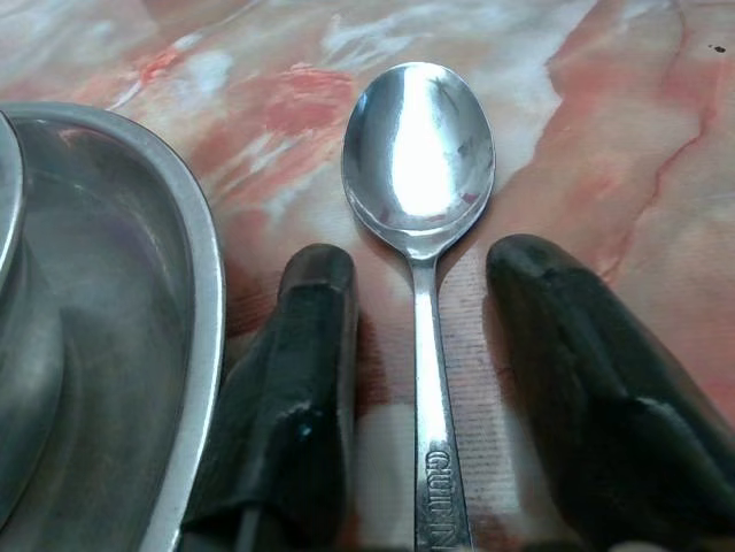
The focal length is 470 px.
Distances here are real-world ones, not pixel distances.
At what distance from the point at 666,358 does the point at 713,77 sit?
0.121 m

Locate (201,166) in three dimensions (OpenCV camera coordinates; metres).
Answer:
(-0.055, -0.036, 0.156)

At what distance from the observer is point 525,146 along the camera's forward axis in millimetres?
132

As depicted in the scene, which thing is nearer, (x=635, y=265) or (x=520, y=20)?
(x=635, y=265)

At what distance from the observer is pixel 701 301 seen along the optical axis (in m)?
0.098

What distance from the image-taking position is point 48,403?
10.0cm

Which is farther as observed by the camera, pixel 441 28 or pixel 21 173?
pixel 441 28

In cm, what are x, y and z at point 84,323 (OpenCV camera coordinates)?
(-7.2, 1.3, 11.9)

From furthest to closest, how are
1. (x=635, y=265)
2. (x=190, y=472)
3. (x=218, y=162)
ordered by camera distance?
(x=218, y=162), (x=635, y=265), (x=190, y=472)

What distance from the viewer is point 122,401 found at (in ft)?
0.346

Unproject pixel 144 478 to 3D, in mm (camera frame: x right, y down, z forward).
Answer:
(-45, 43, 95)

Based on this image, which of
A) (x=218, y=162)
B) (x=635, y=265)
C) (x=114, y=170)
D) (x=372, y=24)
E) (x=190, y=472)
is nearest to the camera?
(x=190, y=472)

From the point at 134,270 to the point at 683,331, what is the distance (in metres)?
0.134

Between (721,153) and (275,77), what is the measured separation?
5.88 inches

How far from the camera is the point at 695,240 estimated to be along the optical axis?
0.106 meters

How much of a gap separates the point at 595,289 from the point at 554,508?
38 mm

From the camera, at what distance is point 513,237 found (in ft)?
0.353

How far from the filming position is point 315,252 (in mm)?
100

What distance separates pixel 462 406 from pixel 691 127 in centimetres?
10.5

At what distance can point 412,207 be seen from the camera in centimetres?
12.3

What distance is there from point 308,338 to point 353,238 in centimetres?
5.6

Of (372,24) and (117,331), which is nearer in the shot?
(117,331)

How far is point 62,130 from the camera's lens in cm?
12.8
